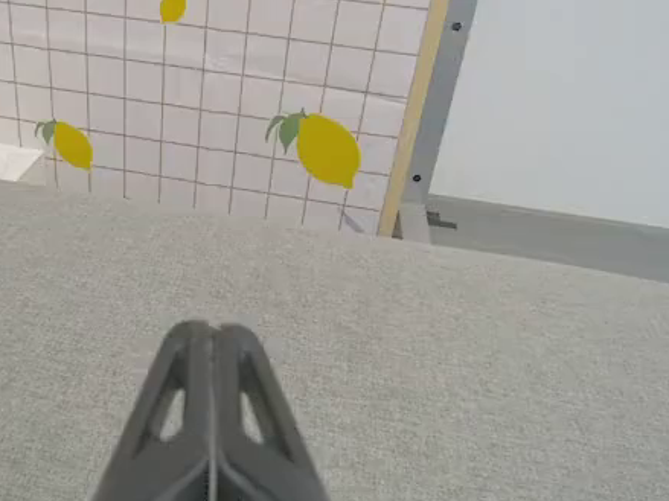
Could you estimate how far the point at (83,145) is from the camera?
Approximately 0.956m.
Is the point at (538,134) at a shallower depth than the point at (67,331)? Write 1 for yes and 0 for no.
0
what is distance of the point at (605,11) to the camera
It's roughly 1.036m from the lens.
